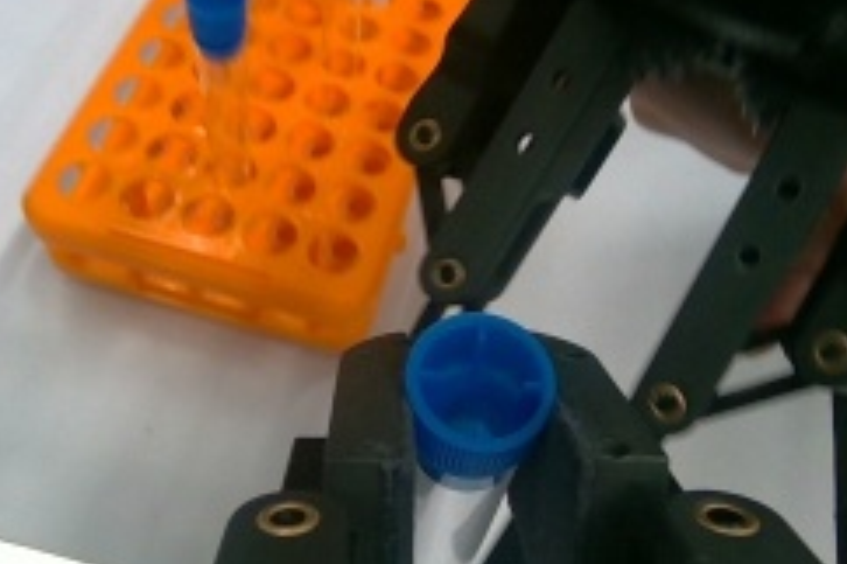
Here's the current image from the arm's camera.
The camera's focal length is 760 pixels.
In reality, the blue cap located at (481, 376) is 0.016 m wide.
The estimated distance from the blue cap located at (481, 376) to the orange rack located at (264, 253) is 0.184 m.
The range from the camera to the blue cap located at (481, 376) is 0.081 m.
